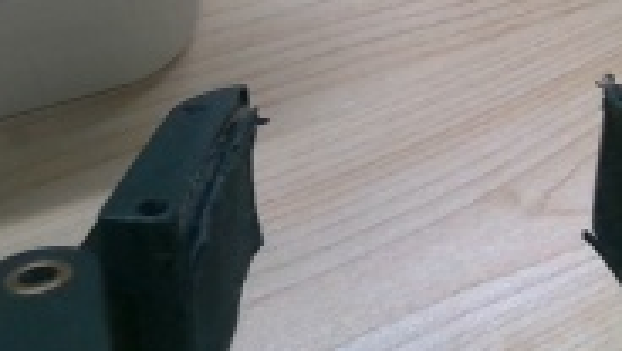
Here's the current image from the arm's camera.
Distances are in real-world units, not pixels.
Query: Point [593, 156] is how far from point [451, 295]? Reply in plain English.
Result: Looks like 62 mm.
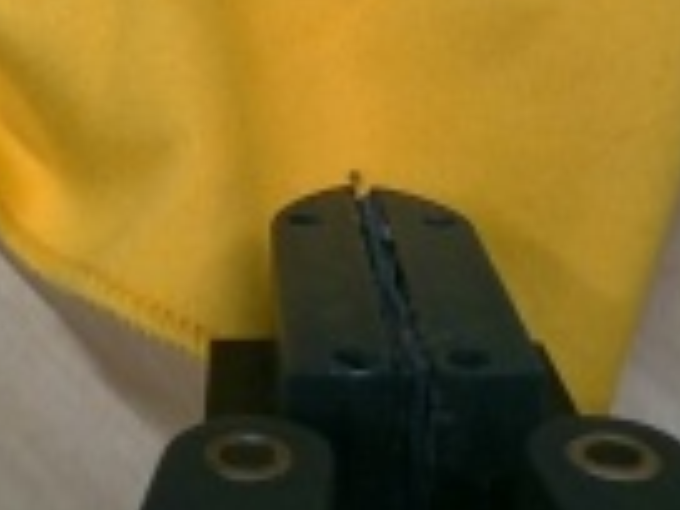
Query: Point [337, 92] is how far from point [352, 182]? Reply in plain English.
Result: Looks like 9 mm.
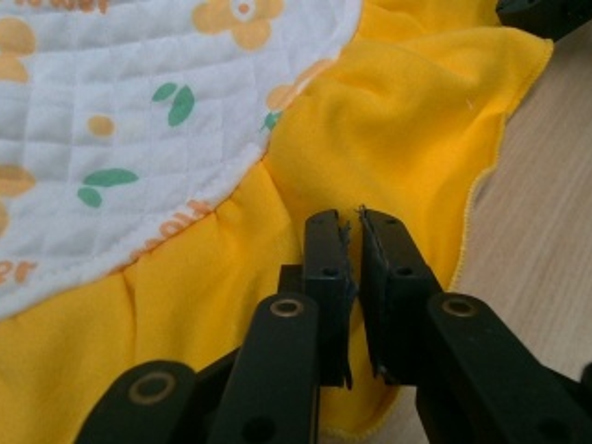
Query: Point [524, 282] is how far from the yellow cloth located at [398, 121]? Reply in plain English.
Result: Looks like 60 mm.
